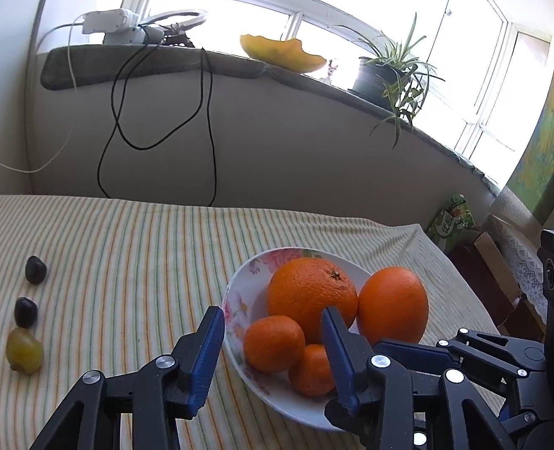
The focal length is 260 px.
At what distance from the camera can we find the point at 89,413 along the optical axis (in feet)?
0.144

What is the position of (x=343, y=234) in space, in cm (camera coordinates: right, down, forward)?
(9.7, 1.3, 36.9)

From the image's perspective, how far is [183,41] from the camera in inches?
14.88

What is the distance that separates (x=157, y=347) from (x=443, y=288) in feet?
1.295

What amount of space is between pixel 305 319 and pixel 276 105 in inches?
15.96

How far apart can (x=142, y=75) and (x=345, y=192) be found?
1.693 feet

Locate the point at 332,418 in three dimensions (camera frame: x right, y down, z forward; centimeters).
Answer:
(2.9, 9.8, 10.3)

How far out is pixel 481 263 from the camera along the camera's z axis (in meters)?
0.643

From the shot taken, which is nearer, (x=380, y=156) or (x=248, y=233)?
(x=248, y=233)

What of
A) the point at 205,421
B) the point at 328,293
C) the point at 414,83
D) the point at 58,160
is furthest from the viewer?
the point at 414,83

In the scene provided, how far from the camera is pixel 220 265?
24.9 cm

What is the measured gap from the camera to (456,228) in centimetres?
71.4

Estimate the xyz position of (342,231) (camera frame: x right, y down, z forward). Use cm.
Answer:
(9.6, 0.8, 37.2)

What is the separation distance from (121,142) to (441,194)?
0.901m

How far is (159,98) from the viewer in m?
0.371

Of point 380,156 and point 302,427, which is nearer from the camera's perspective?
point 302,427

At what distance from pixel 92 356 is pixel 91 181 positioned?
0.403m

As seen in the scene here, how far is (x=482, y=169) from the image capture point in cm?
162.3

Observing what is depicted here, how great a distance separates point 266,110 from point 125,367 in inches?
17.82

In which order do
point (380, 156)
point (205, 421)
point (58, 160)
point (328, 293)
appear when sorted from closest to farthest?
point (205, 421), point (328, 293), point (58, 160), point (380, 156)

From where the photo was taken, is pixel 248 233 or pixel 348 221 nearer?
pixel 248 233

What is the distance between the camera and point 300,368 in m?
0.149

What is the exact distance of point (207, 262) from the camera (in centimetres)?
24.7
